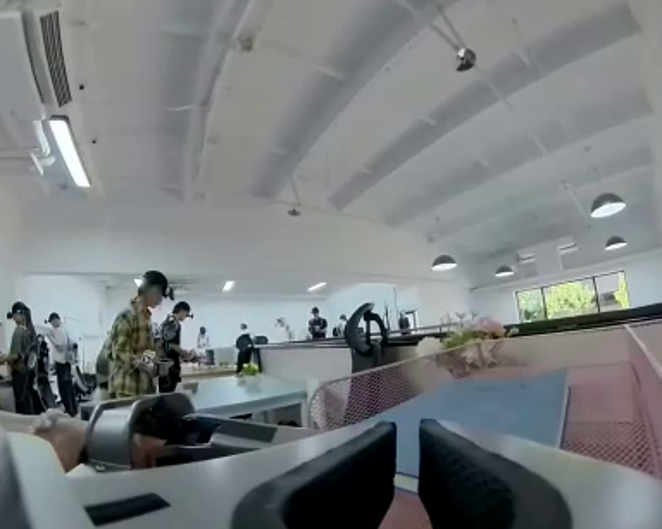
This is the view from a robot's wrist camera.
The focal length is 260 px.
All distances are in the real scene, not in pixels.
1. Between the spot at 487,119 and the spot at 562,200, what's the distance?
~269 cm
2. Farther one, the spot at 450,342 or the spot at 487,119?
It would be the spot at 487,119.
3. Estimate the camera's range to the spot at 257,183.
Somewhere near 449 cm.
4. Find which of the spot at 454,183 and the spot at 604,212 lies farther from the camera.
The spot at 454,183 is the farther one.
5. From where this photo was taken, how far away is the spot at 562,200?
379 cm or so.
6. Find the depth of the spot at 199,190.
Roughly 415 cm.
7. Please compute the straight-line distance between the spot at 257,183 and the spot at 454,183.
Around 345 cm, point to point.
